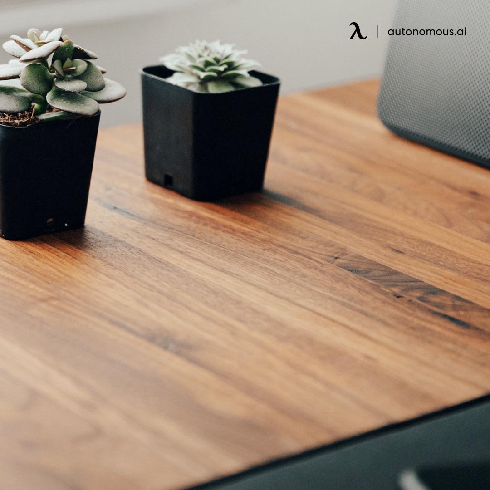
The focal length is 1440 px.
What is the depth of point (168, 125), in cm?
75.0
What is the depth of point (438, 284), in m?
0.659
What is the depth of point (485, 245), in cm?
70.7
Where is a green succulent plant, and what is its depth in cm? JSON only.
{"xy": [46, 79], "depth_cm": 67.3}
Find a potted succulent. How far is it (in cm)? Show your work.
Position in the image: (31, 136)
Edge pixels: (3, 235), (61, 30)
Size in pixels = √((61 - 3)² + (235 - 30)²) = 213 px
Physical size ≈ 10.1 cm
Distance = focal length × physical size / size in pixels = 1440 × 10.1 / 213 = 68.3 cm
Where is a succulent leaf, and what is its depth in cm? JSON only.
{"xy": [3, 98], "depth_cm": 67.0}
